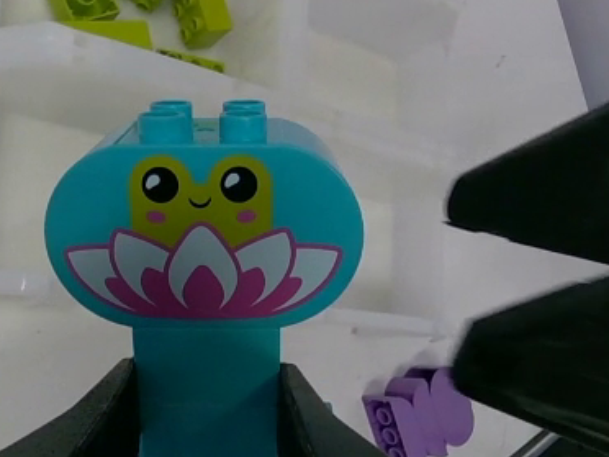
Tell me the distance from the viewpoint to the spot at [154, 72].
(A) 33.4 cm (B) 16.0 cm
(A) 33.4 cm
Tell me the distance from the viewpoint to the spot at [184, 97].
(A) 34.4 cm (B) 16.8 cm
(A) 34.4 cm
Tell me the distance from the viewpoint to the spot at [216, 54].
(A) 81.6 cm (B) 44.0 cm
(B) 44.0 cm
